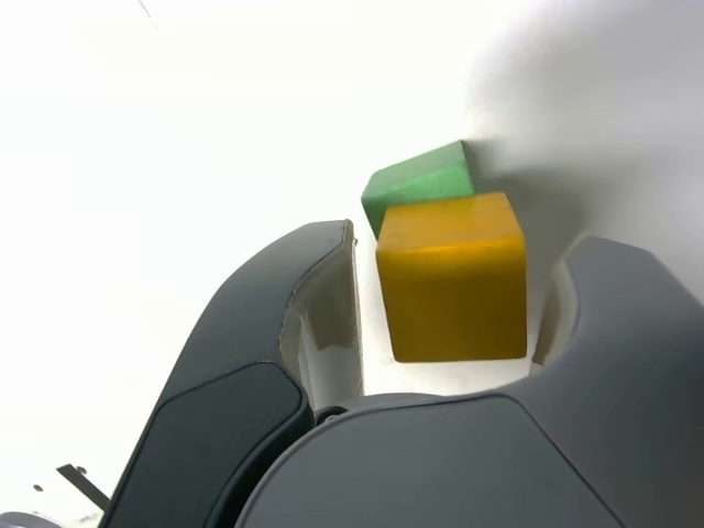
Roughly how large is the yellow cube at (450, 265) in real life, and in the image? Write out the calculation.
True size ≈ 5.2 cm
Edge pixels: (448, 200), (453, 360)
Size in pixels = √((453 − 448)² + (360 − 200)²) = 160 px
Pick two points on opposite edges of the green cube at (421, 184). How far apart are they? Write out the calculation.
True size ≈ 3.9 cm
Edge pixels: (365, 210), (468, 163)
Size in pixels = √((468 − 365)² + (210 − 163)²) = 113 px
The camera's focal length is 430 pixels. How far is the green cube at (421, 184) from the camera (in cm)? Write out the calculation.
Depth = focal length × true size ÷ size in pixels = 430 × 3.9 ÷ 113 = 14.8 cm
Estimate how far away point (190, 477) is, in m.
0.06
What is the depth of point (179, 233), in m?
0.22
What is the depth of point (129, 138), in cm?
20.5
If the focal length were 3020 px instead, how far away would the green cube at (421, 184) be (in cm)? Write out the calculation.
Depth = focal length × true size ÷ size in pixels = 3020 × 3.9 ÷ 113 = 104.2 cm
